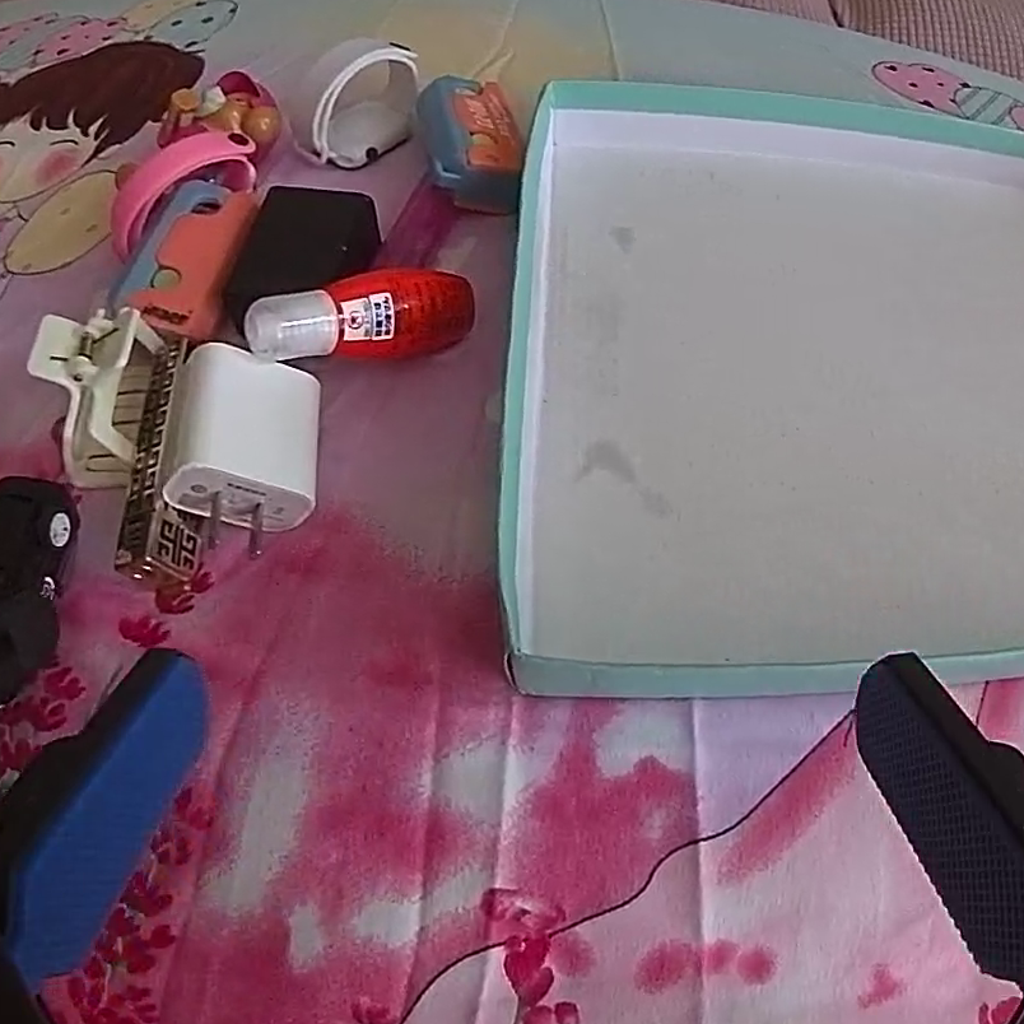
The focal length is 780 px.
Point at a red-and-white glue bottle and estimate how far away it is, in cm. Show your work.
Pixel: (386, 312)
Endpoints: (358, 274), (359, 357)
Size in pixels = √((359 - 358)² + (357 - 274)²) = 83 px
True size ≈ 2.5 cm
Depth = focal length × true size / size in pixels = 780 × 2.5 / 83 = 23.5 cm
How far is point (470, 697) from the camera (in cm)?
18.7
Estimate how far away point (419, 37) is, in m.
0.374
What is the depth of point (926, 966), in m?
0.140
